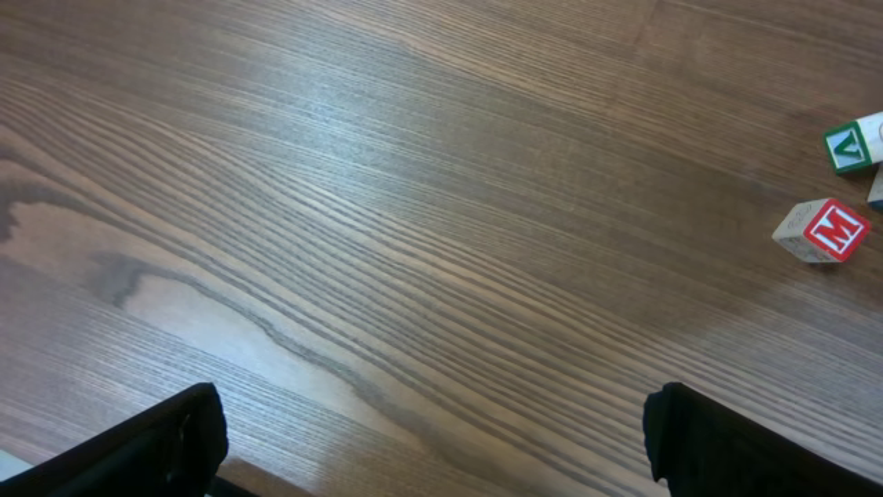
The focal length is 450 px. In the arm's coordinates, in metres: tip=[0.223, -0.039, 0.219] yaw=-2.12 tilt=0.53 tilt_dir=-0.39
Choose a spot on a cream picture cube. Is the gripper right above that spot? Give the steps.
Cream picture cube: pixel (820, 234)
Where the gripper would land: (470, 318)
Offset right in the image ≈ 0.218 m
Offset up in the image ≈ 0.058 m
Image right, in the arm's axes = (cos(yaw), sin(yaw)) = (cos(-2.12), sin(-2.12)) = (-0.522, -0.853)
Image up, in the arm's axes = (-sin(yaw), cos(yaw)) = (0.853, -0.522)
Move = offset right × image right + offset up × image up = 0.218 × (-0.522, -0.853) + 0.058 × (0.853, -0.522) = (-0.064, -0.216) m
New position = tip + move = (0.223, -0.039) + (-0.064, -0.216) = (0.159, -0.255) m
Length of the move = √((-0.064)² + (-0.216)²) = 0.225 m
Lined up (within 0.02 m)? 0.225 ≥ 0.02, so no
